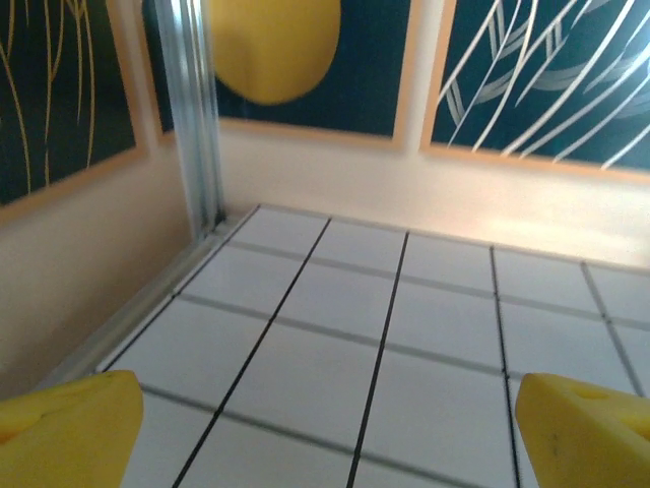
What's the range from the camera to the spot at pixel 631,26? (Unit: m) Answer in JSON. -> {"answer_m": 0.348}
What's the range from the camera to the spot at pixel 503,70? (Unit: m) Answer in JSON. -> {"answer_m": 0.390}
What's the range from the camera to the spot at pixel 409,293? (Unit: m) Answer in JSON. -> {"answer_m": 0.401}
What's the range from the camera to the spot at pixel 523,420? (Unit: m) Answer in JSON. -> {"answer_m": 0.091}
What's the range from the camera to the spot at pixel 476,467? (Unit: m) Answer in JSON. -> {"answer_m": 0.254}
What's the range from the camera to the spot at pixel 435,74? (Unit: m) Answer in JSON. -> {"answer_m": 0.410}
